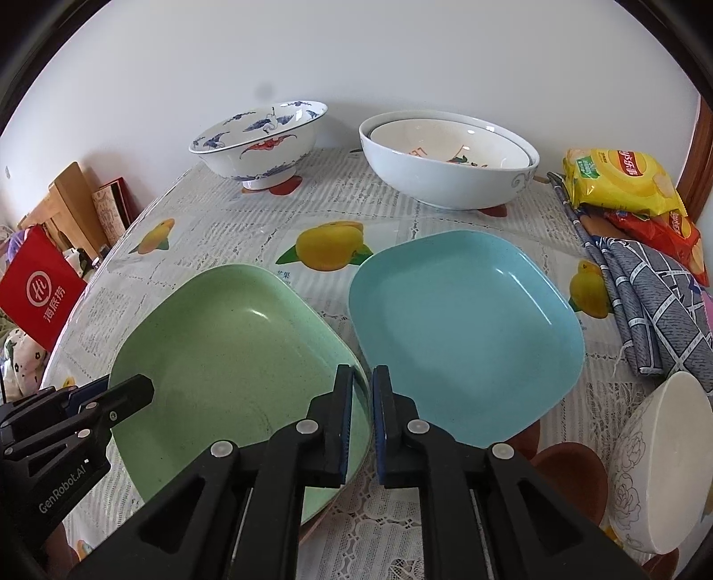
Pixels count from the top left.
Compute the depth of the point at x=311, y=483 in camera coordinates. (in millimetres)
Roughly 63 millimetres

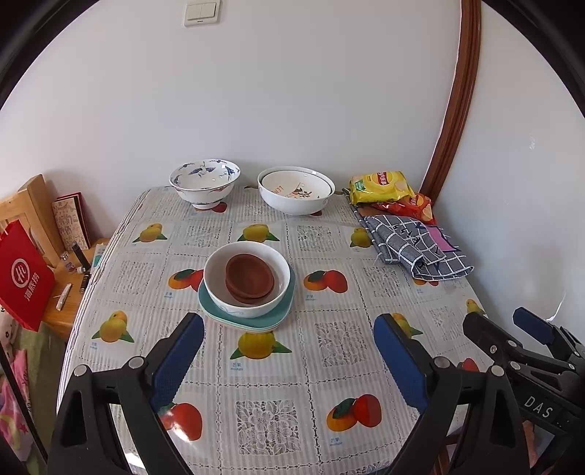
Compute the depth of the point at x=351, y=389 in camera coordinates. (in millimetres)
Roughly 271 millimetres

